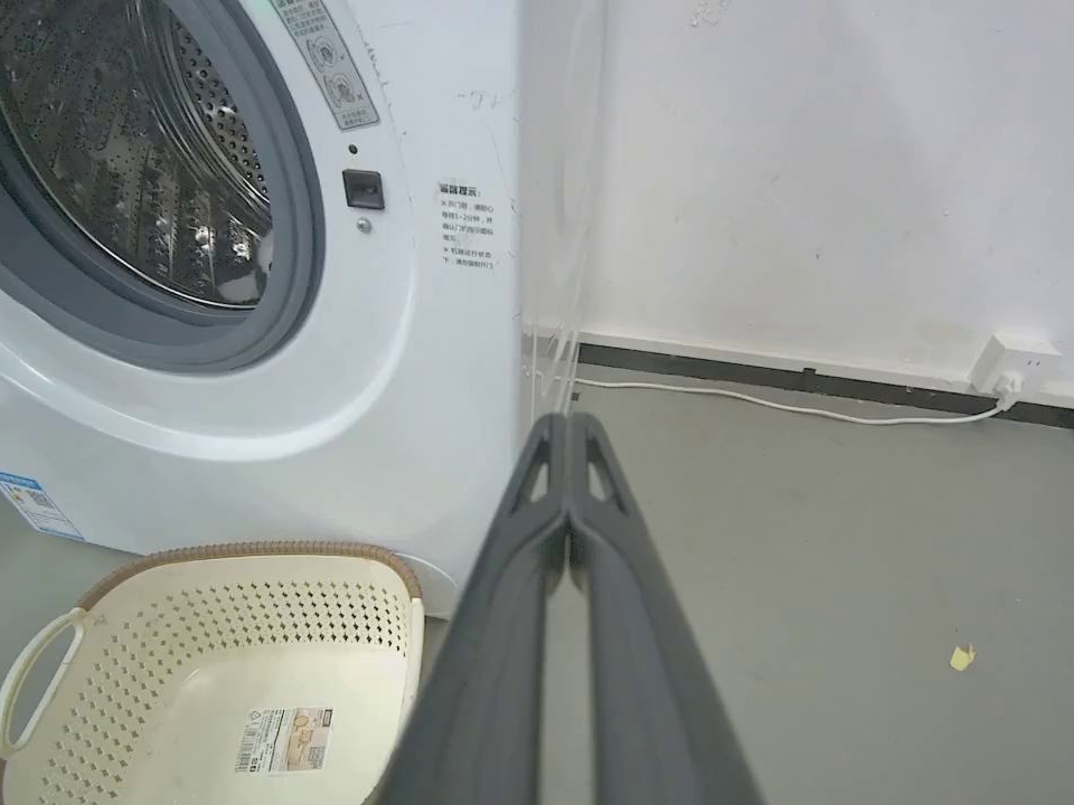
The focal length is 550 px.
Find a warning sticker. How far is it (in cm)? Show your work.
Pixel: (285, 734)
Opposite edges: (241, 740), (328, 740)
Size in the image = 328 - 241 = 87 px
Physical size ≈ 8.4 cm
Distance = focal length · physical size / size in the image = 550 · 8.4 / 87 = 53.1 cm
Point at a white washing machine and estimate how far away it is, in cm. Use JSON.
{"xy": [222, 242], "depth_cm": 63.4}
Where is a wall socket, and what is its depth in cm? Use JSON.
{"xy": [1021, 356], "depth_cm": 82.8}
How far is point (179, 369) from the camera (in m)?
0.449
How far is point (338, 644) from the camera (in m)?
0.573
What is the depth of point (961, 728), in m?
0.546
